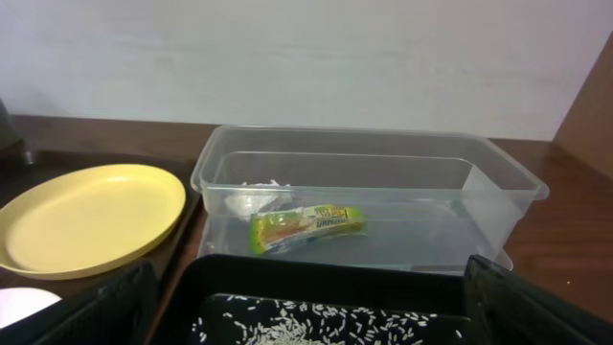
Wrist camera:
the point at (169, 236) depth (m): 0.331
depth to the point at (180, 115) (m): 0.597
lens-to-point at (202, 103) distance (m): 0.587
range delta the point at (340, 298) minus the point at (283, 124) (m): -0.337
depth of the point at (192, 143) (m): 0.534
